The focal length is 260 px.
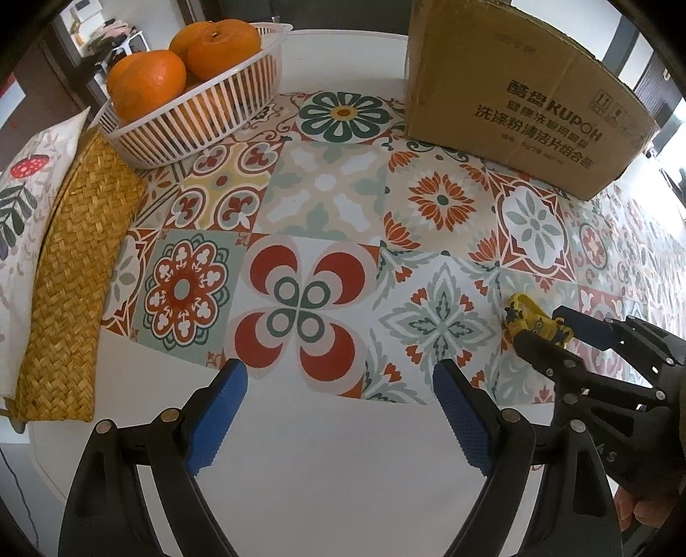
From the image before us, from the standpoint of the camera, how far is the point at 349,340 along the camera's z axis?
0.16m

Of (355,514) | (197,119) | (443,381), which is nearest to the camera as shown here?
(443,381)

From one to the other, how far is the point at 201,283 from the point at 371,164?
0.16 m

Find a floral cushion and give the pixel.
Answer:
(22, 206)

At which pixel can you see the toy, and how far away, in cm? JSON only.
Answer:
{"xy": [525, 317], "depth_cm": 14.1}

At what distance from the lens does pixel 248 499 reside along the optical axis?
0.416 feet

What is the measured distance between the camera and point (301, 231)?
7.09 inches

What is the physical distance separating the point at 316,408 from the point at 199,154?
25.2 cm

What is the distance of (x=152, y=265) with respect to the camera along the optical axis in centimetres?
17.8

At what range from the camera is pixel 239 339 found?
0.16 meters

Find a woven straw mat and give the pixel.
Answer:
[73,279]

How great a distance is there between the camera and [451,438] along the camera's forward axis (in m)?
0.14

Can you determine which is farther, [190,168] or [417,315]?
[190,168]

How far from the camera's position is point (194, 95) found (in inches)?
5.58

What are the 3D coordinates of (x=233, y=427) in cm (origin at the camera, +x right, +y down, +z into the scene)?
(-6.8, 8.7, 14.3)

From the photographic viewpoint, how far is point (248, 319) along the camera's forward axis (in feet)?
0.54

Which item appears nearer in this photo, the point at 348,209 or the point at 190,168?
the point at 348,209

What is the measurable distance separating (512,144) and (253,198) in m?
0.23

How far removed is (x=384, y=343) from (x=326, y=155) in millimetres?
158

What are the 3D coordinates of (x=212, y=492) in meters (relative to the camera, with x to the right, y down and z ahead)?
(-0.089, 0.140, 0.127)
